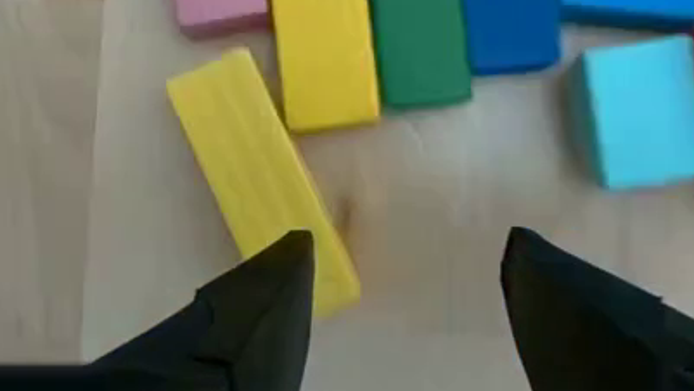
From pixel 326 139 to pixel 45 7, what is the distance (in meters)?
0.089

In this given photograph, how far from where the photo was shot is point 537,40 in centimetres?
14.4

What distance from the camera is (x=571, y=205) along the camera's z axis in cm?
16.1

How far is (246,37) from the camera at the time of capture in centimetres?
15.8

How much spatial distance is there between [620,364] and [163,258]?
0.129 m

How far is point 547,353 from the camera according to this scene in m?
0.088

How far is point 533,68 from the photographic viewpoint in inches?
5.82

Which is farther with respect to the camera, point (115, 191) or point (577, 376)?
point (115, 191)

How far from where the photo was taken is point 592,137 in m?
0.144

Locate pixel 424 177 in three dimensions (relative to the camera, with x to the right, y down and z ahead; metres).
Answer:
(0.023, -0.005, 0.161)

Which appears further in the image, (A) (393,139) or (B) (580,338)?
(A) (393,139)

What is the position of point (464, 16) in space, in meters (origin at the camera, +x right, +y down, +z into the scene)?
(0.031, -0.047, 0.144)

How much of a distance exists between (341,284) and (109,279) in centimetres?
6.9

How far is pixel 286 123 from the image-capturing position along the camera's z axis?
15.0 centimetres

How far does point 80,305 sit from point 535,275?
5.21 inches

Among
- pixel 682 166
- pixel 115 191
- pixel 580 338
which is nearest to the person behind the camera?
pixel 580 338

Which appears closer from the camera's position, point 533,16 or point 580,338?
point 580,338

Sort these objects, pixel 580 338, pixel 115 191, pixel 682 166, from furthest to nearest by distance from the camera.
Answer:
1. pixel 115 191
2. pixel 682 166
3. pixel 580 338

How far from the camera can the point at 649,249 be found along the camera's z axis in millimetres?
161

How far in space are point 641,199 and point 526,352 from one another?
0.088 meters

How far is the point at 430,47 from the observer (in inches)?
5.68

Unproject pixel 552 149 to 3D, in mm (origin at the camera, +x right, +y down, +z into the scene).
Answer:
(59, -13, 159)

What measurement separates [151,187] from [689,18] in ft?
0.507
